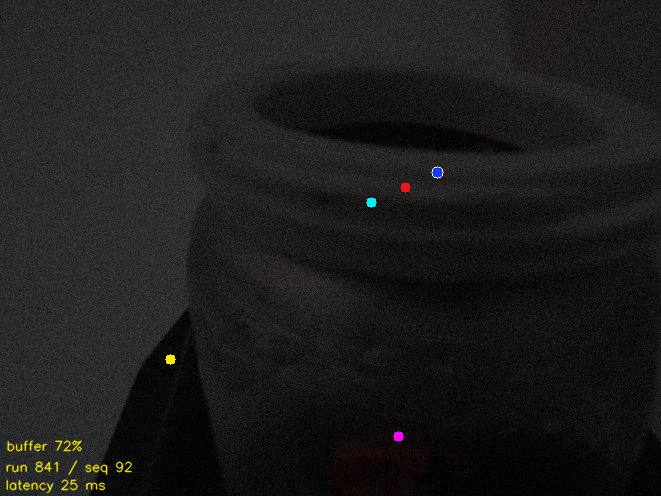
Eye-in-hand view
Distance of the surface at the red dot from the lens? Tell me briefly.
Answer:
The depth is 8.0cm.
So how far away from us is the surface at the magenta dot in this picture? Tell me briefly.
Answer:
The depth is 5.3cm.
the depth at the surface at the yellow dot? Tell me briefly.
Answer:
6.7cm from the camera.
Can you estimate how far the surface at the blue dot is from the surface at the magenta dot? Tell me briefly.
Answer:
That's roughly 4.8cm.
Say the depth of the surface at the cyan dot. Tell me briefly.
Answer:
Maybe 7.8cm.
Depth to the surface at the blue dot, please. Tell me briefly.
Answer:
8.5cm or so.
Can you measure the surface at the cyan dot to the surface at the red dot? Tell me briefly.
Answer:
Close to 0.7cm.
